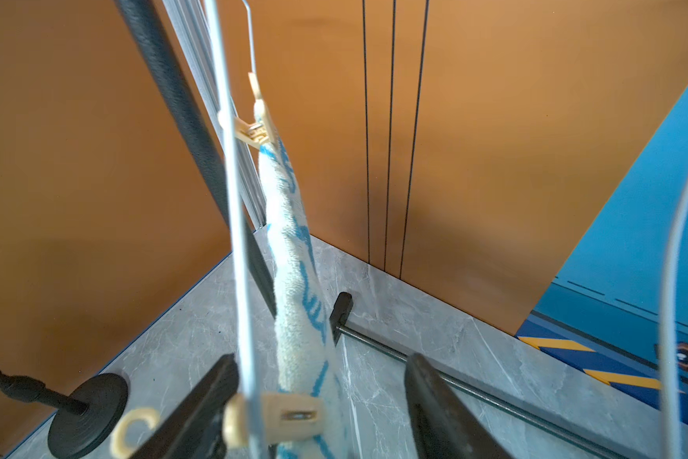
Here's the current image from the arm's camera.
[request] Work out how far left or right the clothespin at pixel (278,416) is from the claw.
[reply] Just about 0.014 m left.
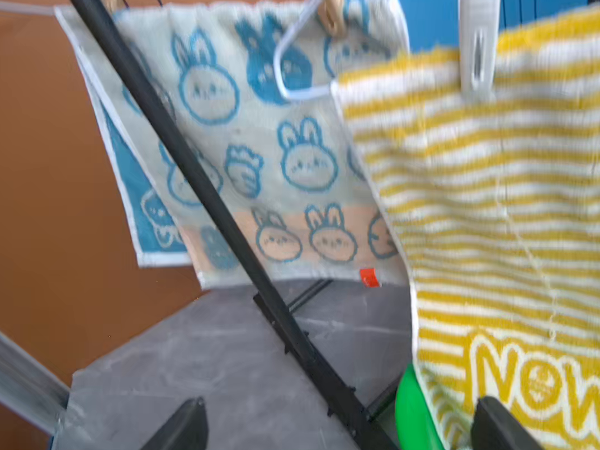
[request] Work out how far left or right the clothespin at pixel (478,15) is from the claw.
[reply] Just about 0.052 m right.
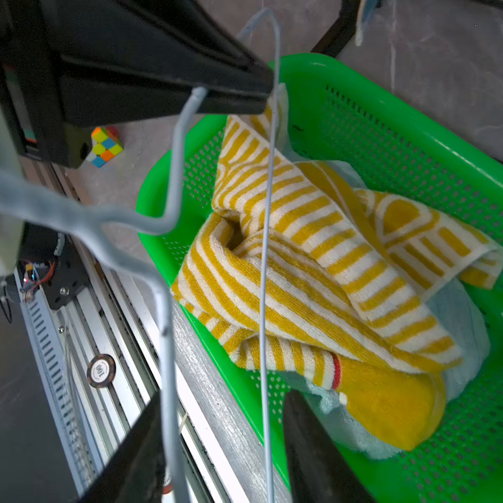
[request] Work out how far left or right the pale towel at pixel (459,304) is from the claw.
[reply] Just about 0.213 m right.
